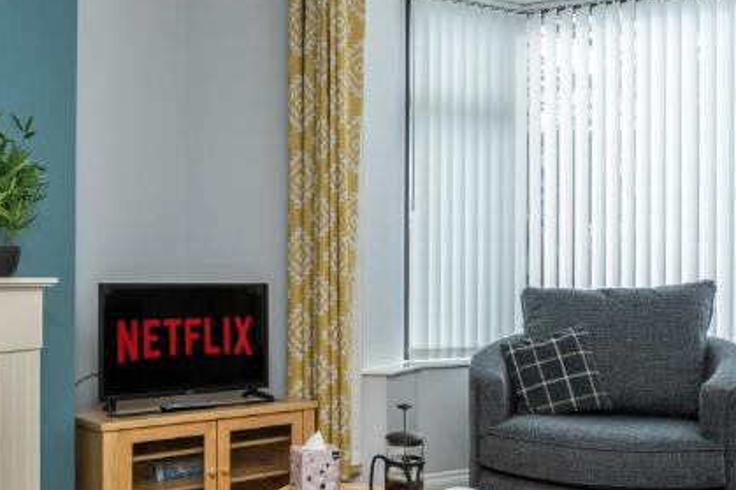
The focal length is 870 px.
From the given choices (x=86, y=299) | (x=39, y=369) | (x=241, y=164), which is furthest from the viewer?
(x=241, y=164)

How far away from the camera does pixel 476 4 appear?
451 cm

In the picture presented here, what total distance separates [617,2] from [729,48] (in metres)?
0.58

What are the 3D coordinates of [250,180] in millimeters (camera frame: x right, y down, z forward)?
(-538, -292, 3932)

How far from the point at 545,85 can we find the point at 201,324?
89.0 inches

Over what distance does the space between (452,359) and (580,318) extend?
2.68 feet

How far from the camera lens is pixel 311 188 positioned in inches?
148

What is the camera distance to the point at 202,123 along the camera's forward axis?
4.03 metres

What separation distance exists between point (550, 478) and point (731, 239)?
5.91 ft

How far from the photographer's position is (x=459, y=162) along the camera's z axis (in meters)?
4.42

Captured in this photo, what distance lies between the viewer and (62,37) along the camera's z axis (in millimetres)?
2939

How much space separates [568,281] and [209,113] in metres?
1.97

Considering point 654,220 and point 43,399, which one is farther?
point 654,220

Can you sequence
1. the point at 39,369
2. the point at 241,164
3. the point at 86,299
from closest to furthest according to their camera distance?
the point at 39,369 → the point at 86,299 → the point at 241,164

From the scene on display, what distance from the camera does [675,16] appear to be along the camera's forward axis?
171 inches

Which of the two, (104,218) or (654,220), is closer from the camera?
(104,218)

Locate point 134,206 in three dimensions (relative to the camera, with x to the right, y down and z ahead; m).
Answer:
(-0.99, -0.16, 3.65)

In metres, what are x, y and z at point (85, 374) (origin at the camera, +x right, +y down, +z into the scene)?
(-1.09, 0.50, 3.28)

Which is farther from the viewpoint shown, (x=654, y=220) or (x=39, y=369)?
(x=654, y=220)

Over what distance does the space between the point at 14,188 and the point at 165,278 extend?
1429 mm

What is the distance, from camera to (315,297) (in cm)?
374

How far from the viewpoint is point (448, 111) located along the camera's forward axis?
4.41 m

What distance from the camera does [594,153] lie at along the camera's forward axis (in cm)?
444
